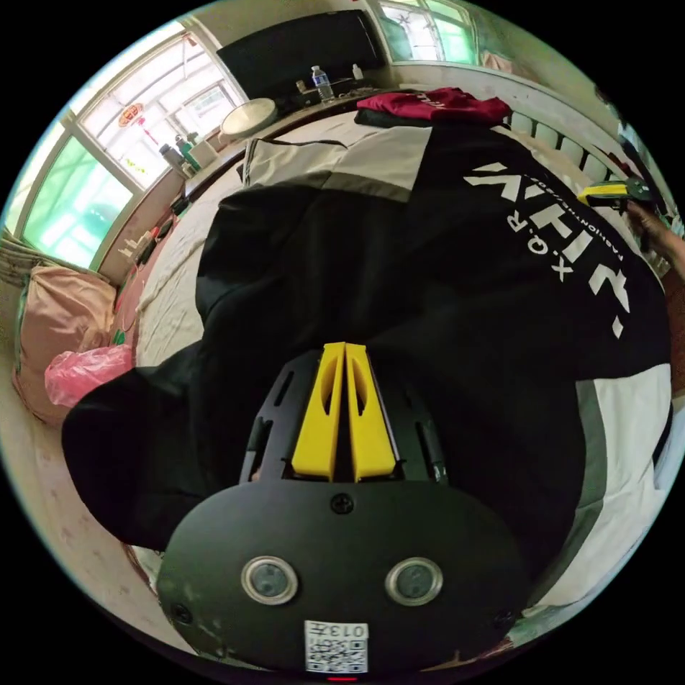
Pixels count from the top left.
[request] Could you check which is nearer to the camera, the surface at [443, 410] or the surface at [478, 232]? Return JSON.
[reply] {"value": "surface at [443, 410]"}
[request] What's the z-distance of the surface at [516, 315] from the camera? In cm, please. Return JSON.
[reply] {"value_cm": 12.1}
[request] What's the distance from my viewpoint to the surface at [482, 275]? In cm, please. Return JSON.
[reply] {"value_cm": 13.6}
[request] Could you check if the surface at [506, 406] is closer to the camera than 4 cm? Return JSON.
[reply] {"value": false}
